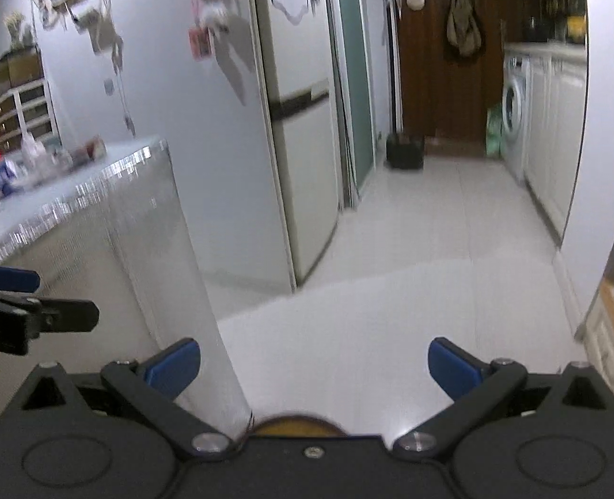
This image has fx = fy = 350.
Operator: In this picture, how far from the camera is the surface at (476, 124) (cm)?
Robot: 256.1
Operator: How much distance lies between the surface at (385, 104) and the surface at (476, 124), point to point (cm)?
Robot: 80.9
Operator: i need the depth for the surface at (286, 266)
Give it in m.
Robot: 1.277
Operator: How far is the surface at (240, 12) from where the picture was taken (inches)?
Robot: 32.9
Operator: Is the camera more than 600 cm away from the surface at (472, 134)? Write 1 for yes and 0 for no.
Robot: 0
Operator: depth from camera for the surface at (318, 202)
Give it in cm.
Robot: 142.8
